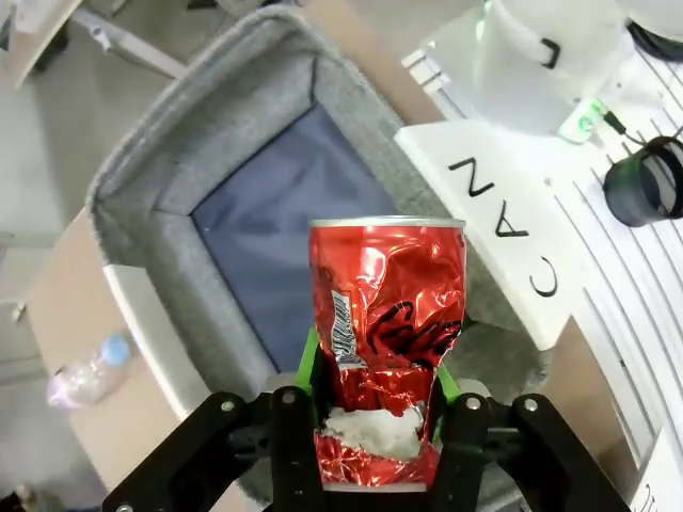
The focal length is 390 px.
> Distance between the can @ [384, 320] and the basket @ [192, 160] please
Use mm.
Measured point to point, the can @ [384, 320] and the basket @ [192, 160] are 263 mm apart.
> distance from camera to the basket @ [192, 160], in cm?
Along the camera's viewing axis, the basket @ [192, 160] is 30.9 cm out.
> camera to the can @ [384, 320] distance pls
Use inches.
The can @ [384, 320] appears at a camera distance of 4.5 in.
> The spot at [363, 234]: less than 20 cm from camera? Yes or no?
Yes.
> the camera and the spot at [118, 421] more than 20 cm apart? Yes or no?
Yes.
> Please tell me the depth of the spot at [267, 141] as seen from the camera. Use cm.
The spot at [267, 141] has a depth from the camera of 31.9 cm.
